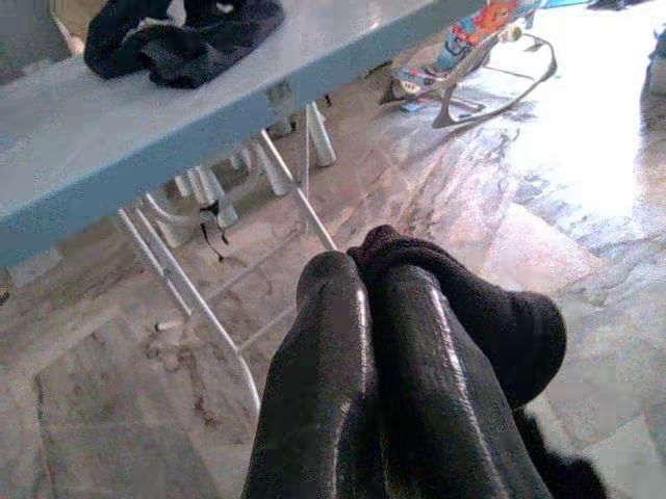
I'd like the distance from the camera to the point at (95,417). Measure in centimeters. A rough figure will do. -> 103 cm
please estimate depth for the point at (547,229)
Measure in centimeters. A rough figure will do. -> 112 cm
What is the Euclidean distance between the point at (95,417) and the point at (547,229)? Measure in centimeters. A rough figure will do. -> 124 cm
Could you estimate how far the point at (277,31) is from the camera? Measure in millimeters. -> 558 mm
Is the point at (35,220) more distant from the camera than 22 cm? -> Yes
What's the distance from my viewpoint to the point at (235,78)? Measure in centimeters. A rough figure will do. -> 45 cm
